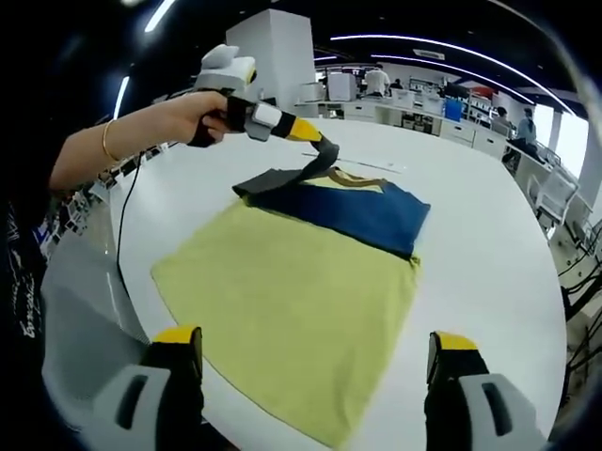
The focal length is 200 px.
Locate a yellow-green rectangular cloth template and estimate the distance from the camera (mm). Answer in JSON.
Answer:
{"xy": [292, 310], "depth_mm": 205}

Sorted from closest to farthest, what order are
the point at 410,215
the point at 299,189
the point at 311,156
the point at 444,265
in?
the point at 444,265, the point at 410,215, the point at 299,189, the point at 311,156

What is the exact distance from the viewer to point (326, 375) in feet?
0.497

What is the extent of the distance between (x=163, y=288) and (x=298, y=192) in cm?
29.7

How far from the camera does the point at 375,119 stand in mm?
1929

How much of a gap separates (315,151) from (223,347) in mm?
557

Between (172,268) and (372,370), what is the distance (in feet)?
1.024

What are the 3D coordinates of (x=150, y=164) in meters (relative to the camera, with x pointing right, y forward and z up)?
(-1.122, 0.958, 0.526)

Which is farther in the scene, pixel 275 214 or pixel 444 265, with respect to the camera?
pixel 275 214

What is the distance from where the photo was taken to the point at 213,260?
10.54 inches

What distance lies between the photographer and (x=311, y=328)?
0.620 feet

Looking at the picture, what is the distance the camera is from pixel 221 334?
0.612 ft

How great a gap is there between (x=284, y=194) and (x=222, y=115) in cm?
20.8

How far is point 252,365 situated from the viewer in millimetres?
161

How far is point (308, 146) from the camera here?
614 millimetres

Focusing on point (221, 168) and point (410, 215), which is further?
point (221, 168)

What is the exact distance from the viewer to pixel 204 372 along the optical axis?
152 millimetres

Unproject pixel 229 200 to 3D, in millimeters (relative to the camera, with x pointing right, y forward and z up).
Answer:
(-178, 393, 86)
